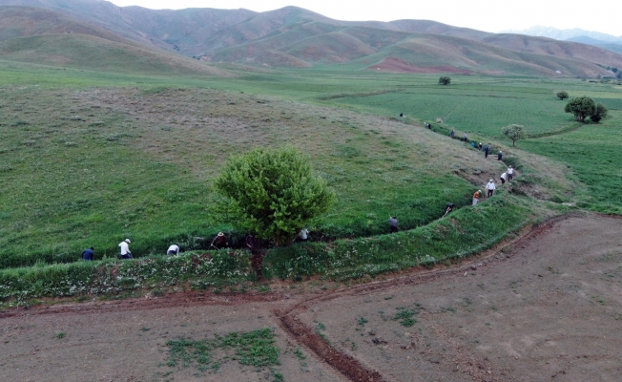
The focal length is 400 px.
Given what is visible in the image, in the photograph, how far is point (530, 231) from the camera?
2870 cm

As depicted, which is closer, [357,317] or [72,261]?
[357,317]

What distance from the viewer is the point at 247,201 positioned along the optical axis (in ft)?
70.0

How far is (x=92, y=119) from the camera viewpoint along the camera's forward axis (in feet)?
151

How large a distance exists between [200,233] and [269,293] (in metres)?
7.11

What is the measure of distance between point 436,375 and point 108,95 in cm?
5714

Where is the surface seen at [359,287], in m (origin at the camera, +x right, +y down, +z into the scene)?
(2.59, 5.20, 21.45)

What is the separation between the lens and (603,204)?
1289 inches

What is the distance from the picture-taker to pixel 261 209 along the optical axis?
70.6 ft

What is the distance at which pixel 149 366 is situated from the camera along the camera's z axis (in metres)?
15.2

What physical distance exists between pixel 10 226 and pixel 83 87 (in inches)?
1679

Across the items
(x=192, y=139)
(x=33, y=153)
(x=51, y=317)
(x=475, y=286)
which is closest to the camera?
(x=51, y=317)

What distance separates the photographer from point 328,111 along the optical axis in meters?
61.2

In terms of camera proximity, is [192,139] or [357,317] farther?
[192,139]

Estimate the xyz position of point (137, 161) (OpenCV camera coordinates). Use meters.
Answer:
(-15.76, -2.65, 36.34)

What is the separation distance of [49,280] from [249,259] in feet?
32.9

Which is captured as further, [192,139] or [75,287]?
[192,139]

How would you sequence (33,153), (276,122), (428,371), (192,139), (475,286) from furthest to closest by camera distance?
(276,122)
(192,139)
(33,153)
(475,286)
(428,371)

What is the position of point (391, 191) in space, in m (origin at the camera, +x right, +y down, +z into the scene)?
(6.59, 0.04, 32.62)

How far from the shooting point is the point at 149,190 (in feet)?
101

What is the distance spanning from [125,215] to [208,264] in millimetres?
8973

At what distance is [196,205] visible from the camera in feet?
94.0

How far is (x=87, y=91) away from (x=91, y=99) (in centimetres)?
532
